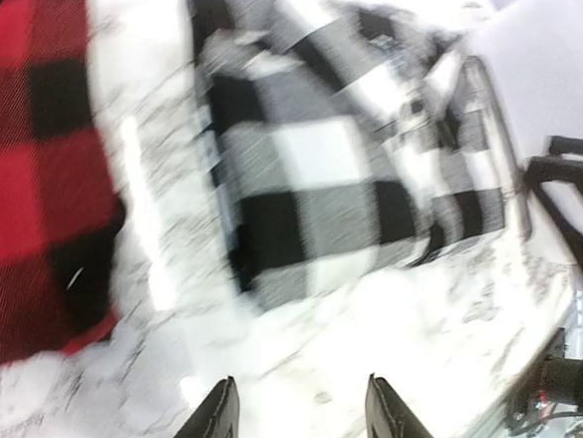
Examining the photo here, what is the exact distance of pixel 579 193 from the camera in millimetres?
118

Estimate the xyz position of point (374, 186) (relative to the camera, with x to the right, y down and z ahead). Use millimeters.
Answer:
(44, -17, 174)

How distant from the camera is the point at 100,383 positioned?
140mm

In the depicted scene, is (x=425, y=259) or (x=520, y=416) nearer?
(x=425, y=259)

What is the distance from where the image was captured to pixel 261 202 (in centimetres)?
15.2

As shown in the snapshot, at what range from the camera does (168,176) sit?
0.566ft

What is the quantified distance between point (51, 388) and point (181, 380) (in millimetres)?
73

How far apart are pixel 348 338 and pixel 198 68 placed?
196mm

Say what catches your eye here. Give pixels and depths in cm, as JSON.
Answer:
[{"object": "black-and-white shirt", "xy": [343, 194], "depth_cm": 16.7}, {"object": "red-and-black shirt", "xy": [24, 174], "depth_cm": 9.0}]

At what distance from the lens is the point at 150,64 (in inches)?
6.84

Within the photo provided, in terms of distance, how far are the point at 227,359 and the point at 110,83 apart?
169 mm

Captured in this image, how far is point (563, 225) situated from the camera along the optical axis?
12.8 cm

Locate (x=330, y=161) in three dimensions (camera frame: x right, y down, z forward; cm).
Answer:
(2.0, -2.9, 16.7)

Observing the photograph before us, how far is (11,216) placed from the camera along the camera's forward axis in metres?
0.085

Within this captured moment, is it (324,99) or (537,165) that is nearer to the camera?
(537,165)

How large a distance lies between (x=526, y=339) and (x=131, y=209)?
432 mm

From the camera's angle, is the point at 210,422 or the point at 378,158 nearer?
the point at 210,422

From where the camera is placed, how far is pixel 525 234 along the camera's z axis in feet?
1.100
